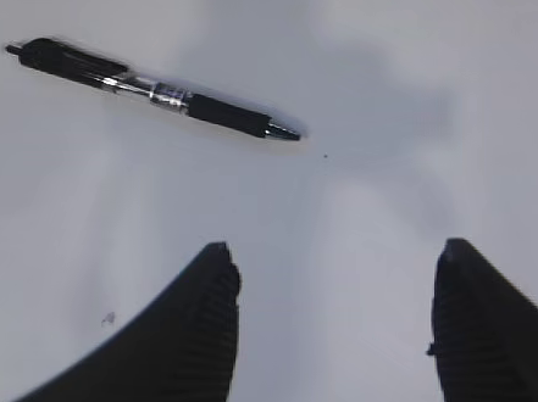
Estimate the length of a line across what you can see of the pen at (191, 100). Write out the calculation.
Real span ~ 14.8 cm
Endpoints: (14, 45), (299, 135)
Span in the image = sqrt((299 - 14)**2 + (135 - 45)**2) = 299 px
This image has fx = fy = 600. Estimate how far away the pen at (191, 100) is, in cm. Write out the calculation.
Depth = focal length * real span / span in the image = 600 * 14.8 / 299 = 29.7 cm
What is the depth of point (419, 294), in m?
0.283
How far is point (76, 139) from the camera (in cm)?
29.3
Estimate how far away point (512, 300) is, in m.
0.092
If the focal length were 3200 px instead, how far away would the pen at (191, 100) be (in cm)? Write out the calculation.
Depth = focal length * real span / span in the image = 3200 * 14.8 / 299 = 158.4 cm
